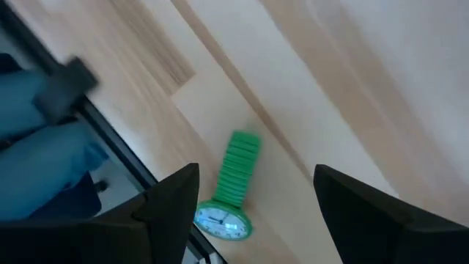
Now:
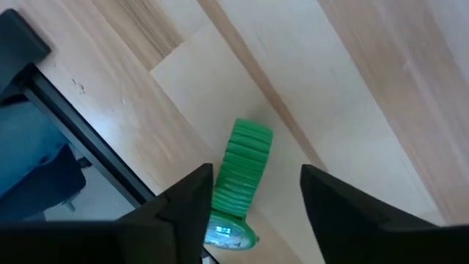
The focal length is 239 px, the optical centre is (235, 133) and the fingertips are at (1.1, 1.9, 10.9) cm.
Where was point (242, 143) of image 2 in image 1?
[238, 146]
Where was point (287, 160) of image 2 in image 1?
[275, 160]
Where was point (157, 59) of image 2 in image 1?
[176, 87]
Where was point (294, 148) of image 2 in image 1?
[279, 151]
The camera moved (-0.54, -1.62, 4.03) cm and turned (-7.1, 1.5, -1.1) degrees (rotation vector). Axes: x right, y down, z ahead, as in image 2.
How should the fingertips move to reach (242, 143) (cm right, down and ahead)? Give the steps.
Match in image 1: (238, 146)
Lens distortion: small
Corrected for the turn = (238, 146) rotated by (7.1, -1.5, 1.1) degrees = (232, 116)
Shift in y = 116 − 143 = -27 px
Pixels from centre = 116 − 133 = -17 px
Depth = (focal length × move down − pixels from centre × move ahead) ÷ shift = (239 × (-1.62) − (-17) × 4.03) ÷ (-27) = (-387.18 − (-68.51)) ÷ (-27) = -318.67 ÷ (-27) = 11.8 cm
Right of the camera = (x − centre x) × depth ÷ focal length = (242 − 235) × 11.8 ÷ 239 = 0.3 cm
Down from the camera = (y − centre y) × depth ÷ focal length = (143 − 133) × 11.8 ÷ 239 = 0.5 cm
From the fingertips = (right, down, depth) − fingertips = (0.3, 0.5, 11.8) − (1.1, 1.9, 10.9) = (-0.8, -1.4, 0.9) cm
Would the fingertips close on that exact spot? maybe
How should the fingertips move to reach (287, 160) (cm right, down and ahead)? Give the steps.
Match in image 1: (275, 160)
Lens distortion: small
Corrected for the turn = (275, 160) rotated by (7.1, -1.5, 1.1) degrees = (268, 131)
Shift in y = 131 − 160 = -29 px
Pixels from centre = 131 − 133 = -2 px
Depth = (focal length × move down − pixels from centre × move ahead) ÷ shift = (239 × (-1.62) − (-2) × 4.03) ÷ (-29) = (-387.18 − (-8.06)) ÷ (-29) = -379.12 ÷ (-29) = 13.1 cm
Right of the camera = (x − centre x) × depth ÷ focal length = (287 − 235) × 13.1 ÷ 239 = 2.9 cm
Down from the camera = (y − centre y) × depth ÷ focal length = (160 − 133) × 13.1 ÷ 239 = 1.5 cm
From the fingertips = (right, down, depth) − fingertips = (2.9, 1.5, 13.1) − (1.1, 1.9, 10.9) = (1.8, -0.4, 2.2) cm
Would the fingertips close on that exact spot? no
